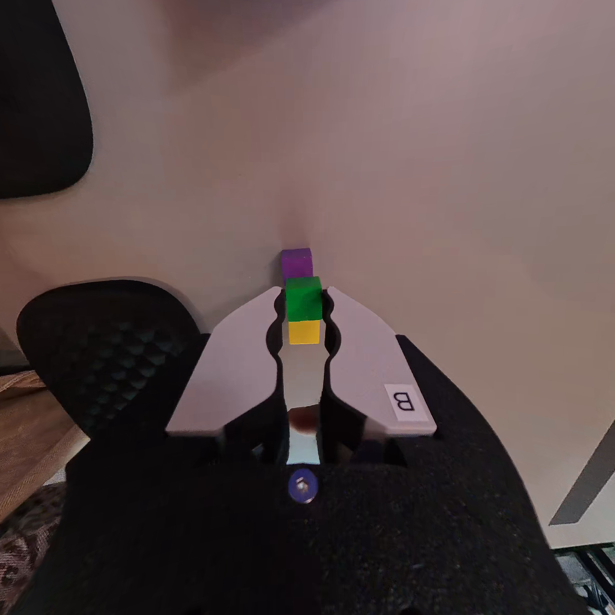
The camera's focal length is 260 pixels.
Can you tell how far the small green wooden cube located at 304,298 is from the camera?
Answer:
The small green wooden cube located at 304,298 sits about 14 cm away.
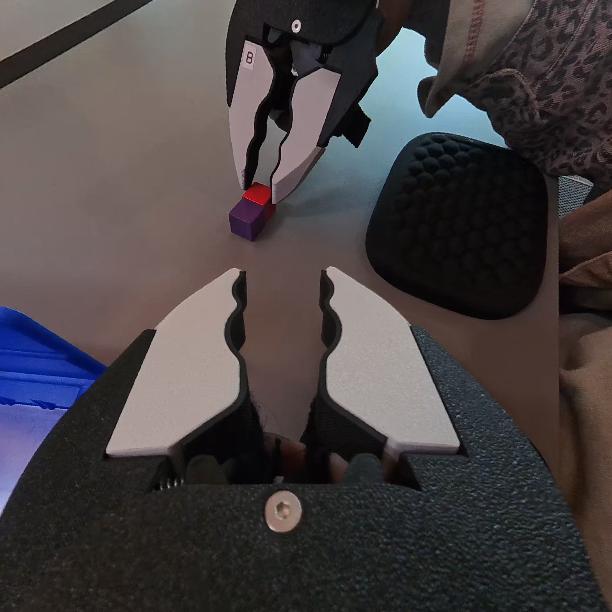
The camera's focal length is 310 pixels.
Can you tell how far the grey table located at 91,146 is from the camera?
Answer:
The grey table located at 91,146 sits about 28 cm away.
